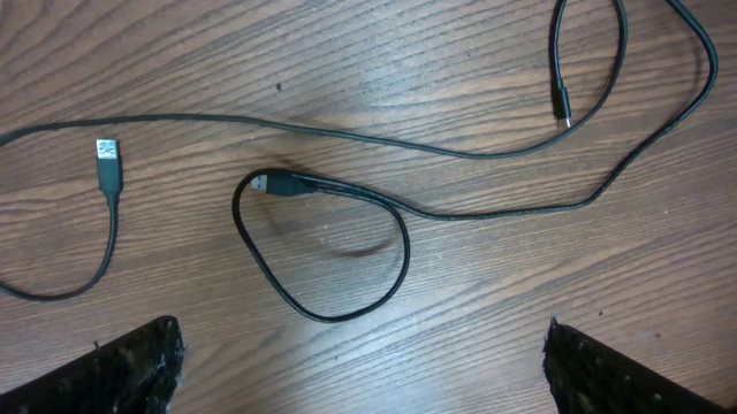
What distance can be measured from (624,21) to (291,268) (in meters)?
0.316

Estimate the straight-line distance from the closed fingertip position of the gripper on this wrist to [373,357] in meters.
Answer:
0.257

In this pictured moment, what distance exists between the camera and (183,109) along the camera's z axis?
0.271 m

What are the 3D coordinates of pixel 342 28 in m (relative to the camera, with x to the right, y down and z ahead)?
(-0.019, -0.127, 0.264)

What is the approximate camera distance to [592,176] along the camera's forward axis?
11.98 inches

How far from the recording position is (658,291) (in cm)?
33.7

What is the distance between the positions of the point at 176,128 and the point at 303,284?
154mm

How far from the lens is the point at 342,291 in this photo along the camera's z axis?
1.030ft

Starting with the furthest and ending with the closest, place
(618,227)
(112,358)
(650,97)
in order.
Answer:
(618,227), (650,97), (112,358)

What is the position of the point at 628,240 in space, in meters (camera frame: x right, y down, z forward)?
(0.224, 0.029, 0.322)

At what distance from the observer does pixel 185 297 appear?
30.6 centimetres

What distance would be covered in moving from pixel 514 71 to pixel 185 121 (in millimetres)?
246

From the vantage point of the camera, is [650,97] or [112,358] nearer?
[112,358]

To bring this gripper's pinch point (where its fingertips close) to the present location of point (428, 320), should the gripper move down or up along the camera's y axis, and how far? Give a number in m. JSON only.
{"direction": "down", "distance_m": 0.065}

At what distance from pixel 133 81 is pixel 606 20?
13.68 inches

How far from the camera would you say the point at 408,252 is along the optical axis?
1.002ft

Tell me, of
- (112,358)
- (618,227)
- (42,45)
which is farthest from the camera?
(618,227)

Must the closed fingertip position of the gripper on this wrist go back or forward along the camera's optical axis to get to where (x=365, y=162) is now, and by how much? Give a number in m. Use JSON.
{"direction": "forward", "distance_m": 0.194}

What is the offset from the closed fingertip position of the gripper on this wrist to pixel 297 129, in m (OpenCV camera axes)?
(-0.053, -0.092, 0.183)

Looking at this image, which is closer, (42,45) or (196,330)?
(42,45)

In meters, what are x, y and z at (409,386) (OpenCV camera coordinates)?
(0.036, 0.165, 0.342)

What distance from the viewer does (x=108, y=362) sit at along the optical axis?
6.9 cm

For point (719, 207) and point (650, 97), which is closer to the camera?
point (650, 97)

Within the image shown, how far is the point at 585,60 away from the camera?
28.1 centimetres

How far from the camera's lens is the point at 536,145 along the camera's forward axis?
0.966 ft

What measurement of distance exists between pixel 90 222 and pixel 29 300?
0.087 meters

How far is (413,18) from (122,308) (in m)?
0.323
